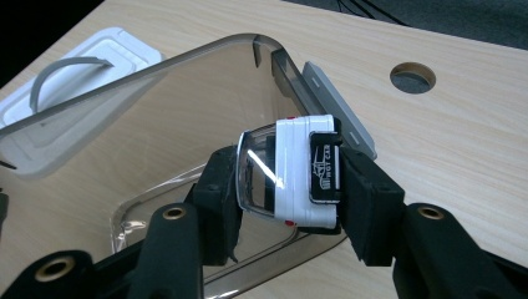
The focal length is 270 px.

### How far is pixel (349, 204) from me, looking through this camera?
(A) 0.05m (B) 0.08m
(B) 0.08m

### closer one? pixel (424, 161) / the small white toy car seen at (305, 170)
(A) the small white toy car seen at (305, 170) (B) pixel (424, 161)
(A) the small white toy car seen at (305, 170)

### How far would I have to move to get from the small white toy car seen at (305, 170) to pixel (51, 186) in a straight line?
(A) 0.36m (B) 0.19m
(A) 0.36m

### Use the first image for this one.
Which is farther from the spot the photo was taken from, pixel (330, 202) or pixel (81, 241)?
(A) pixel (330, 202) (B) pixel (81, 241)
(B) pixel (81, 241)

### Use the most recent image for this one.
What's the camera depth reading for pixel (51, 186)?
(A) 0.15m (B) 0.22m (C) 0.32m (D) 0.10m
(C) 0.32m

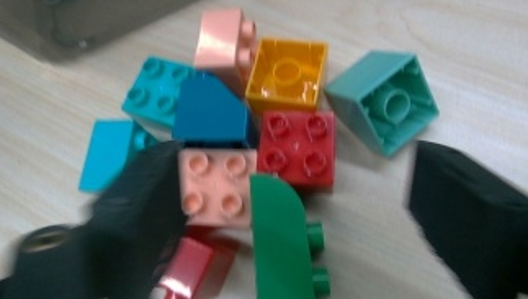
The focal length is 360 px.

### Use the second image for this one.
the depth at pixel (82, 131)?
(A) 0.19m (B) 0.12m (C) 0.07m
(A) 0.19m

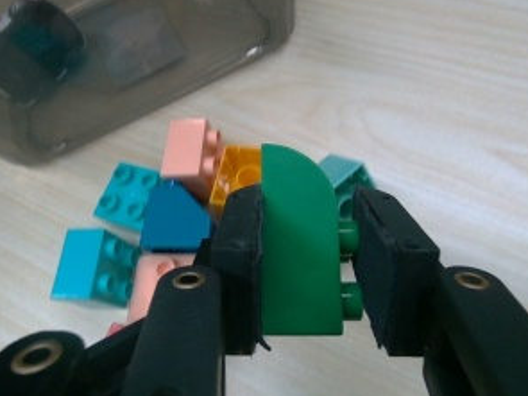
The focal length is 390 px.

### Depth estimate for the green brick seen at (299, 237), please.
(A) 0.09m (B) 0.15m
(A) 0.09m

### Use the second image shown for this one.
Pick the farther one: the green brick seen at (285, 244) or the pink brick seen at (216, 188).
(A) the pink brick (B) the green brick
(A) the pink brick

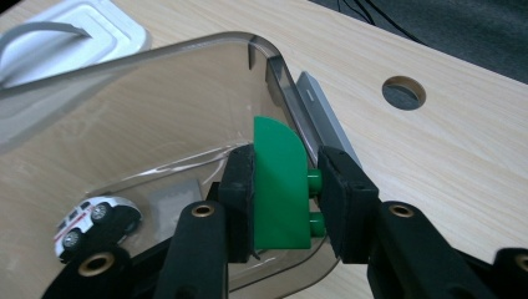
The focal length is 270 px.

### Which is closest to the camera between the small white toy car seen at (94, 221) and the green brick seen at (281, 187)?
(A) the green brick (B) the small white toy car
(A) the green brick

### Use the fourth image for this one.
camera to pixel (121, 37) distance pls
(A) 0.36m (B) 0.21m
(A) 0.36m

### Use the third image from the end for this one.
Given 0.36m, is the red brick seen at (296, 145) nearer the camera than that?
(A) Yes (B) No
(A) Yes

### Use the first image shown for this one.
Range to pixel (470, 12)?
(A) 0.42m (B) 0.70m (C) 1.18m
(C) 1.18m

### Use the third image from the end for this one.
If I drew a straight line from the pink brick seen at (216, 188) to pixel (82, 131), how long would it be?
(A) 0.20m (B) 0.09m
(B) 0.09m

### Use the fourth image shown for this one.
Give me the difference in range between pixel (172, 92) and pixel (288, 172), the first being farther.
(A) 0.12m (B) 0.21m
(A) 0.12m

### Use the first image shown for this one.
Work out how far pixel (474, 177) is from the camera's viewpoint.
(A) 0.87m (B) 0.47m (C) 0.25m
(C) 0.25m

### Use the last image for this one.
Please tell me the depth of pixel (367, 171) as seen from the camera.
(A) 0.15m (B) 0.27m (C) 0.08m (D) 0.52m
(B) 0.27m

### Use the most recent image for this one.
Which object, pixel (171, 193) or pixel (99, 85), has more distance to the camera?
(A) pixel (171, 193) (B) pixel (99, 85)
(A) pixel (171, 193)

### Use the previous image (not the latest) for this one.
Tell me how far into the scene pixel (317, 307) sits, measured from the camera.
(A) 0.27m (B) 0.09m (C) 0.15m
(B) 0.09m

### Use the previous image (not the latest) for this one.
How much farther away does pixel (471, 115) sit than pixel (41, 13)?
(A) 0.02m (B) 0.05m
(B) 0.05m

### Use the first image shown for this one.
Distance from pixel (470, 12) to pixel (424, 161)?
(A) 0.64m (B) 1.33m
(B) 1.33m

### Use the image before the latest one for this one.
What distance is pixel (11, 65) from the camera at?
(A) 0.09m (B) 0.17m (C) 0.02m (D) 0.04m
(B) 0.17m

